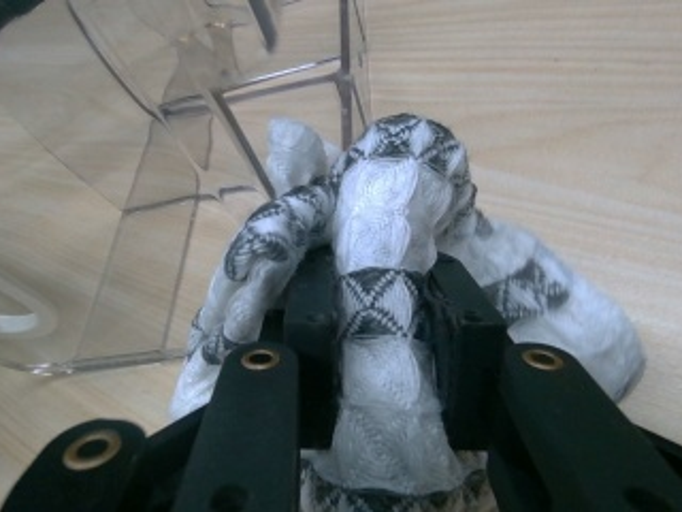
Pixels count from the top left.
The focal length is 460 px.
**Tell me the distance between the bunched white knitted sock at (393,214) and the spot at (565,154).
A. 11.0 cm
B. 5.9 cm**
A

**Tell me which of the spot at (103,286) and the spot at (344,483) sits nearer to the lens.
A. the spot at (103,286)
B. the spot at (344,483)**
B

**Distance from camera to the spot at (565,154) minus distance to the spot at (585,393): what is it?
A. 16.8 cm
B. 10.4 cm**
B

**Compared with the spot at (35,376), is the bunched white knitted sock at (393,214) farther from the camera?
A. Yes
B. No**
B

